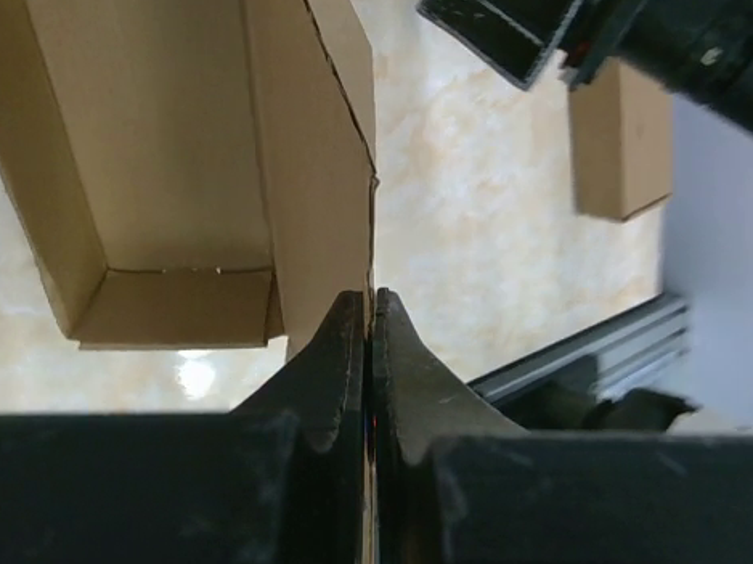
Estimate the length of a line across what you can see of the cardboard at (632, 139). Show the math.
True span: about 10.0 cm
Edge pixels: (571, 142), (669, 138)
Span in the image = sqrt((669 - 571)^2 + (142 - 138)^2) = 98 px
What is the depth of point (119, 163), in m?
0.29
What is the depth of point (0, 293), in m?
0.32
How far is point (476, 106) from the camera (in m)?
0.52
